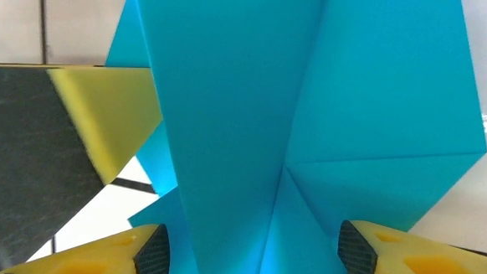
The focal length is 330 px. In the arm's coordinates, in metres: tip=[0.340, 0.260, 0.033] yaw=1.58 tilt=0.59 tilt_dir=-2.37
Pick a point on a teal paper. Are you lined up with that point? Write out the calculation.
Teal paper: pixel (331, 75)
Where the gripper would land: (271, 223)
Error right in the image: about 0.019 m
Error up in the image: about 0.046 m
Image right, in the arm's axes = (cos(yaw), sin(yaw)) = (cos(1.58), sin(1.58)) = (-0.009, 1.000)
Image up, in the arm's axes = (-sin(yaw), cos(yaw)) = (-1.000, -0.009)
Move = error right * image right + error up * image up = 0.019 * (-0.009, 1.000) + 0.046 * (-1.000, -0.009) = (-0.046, 0.019) m
Goal = tip + move = (0.340, 0.260) + (-0.046, 0.019) = (0.294, 0.279) m
Distance to move = sqrt((-0.046)^2 + 0.019^2) = 0.050 m
Lined up (within 0.02 m)? 0.050 >= 0.02, so no
